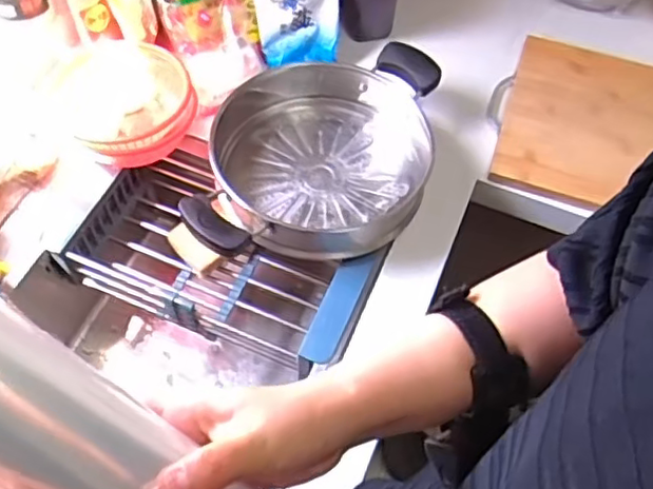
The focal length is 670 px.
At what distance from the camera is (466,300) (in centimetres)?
41.7

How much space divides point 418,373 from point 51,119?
0.666 m

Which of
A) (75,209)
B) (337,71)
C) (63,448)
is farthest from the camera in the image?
(337,71)

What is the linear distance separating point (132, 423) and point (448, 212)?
656mm

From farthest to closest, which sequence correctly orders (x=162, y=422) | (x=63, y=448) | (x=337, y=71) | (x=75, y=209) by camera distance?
1. (x=337, y=71)
2. (x=75, y=209)
3. (x=162, y=422)
4. (x=63, y=448)

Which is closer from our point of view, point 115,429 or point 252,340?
point 115,429

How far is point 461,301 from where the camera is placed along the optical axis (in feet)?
1.358

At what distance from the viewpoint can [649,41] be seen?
40.97 inches

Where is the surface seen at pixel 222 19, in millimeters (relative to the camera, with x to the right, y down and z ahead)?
(-143, -307, 894)

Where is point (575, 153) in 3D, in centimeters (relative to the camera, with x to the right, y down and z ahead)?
(31.9, -11.9, 86.6)

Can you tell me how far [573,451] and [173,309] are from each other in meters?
0.604

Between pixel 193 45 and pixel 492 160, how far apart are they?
1.413 feet

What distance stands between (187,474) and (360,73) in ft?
2.191

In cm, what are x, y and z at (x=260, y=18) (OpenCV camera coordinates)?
(-9.4, -31.6, 91.9)

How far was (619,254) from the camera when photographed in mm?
349

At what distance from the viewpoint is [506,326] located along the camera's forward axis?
1.334 feet

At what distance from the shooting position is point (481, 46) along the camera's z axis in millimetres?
1021

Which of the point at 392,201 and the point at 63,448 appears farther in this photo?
the point at 392,201

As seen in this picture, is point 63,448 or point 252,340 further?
point 252,340

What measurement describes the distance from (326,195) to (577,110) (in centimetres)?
36.7

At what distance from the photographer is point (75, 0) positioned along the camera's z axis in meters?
0.847

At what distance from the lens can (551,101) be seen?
3.013ft

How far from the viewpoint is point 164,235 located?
89.7 centimetres
